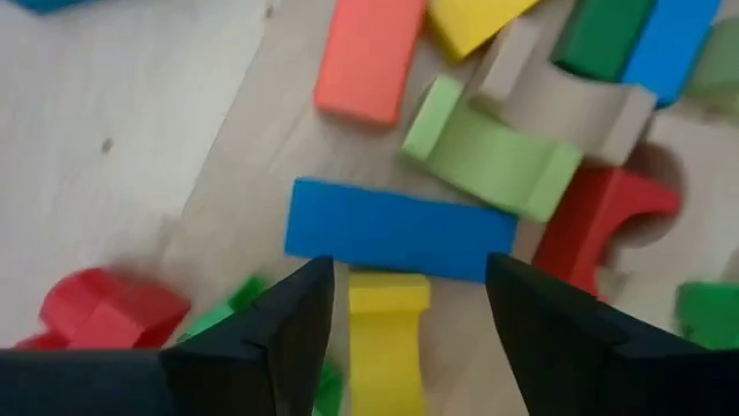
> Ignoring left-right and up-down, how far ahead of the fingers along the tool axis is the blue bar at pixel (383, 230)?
The forward offset of the blue bar at pixel (383, 230) from the gripper's fingertips along the gripper's pointing direction is 37 millimetres.
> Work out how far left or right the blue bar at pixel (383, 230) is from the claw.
The side offset from the fingertips to the blue bar at pixel (383, 230) works out to 6 millimetres to the left.
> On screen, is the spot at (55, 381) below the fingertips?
Yes.
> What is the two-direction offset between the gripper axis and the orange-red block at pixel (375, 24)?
Aligning the claw with the orange-red block at pixel (375, 24) in gripper coordinates takes 9 millimetres to the left and 72 millimetres up.
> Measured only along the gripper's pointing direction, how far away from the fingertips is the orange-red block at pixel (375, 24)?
Along where the gripper points, the separation between its tips and the orange-red block at pixel (375, 24) is 43 millimetres.
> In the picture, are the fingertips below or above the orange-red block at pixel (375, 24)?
In the picture, the fingertips are below the orange-red block at pixel (375, 24).
